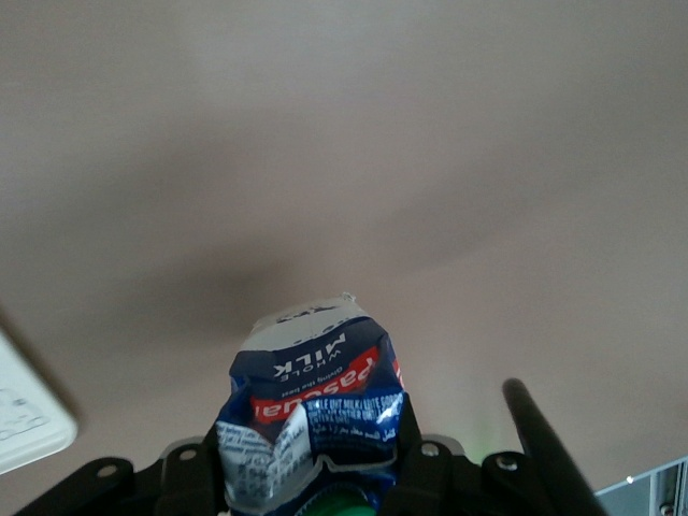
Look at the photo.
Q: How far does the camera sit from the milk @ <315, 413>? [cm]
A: Approximately 11.4 cm.
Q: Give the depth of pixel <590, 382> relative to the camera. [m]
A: Estimated at 0.642 m.
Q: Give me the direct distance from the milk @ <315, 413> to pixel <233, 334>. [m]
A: About 0.395 m apart.
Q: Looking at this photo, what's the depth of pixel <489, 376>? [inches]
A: Approximately 23.4 in.
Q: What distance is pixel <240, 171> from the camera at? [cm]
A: It's roughly 41.9 cm from the lens.
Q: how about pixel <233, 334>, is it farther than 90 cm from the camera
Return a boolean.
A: False
